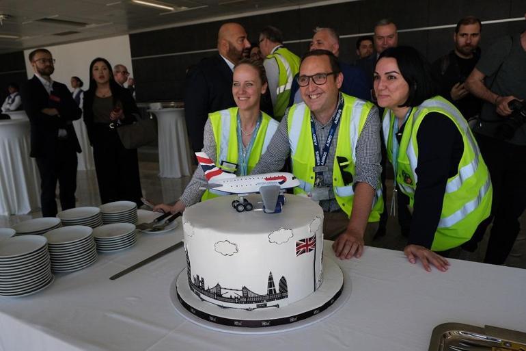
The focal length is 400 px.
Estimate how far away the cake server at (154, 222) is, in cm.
157.9
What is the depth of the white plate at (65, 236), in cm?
132.9
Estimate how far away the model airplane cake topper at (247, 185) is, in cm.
112.2
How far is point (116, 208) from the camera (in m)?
1.643
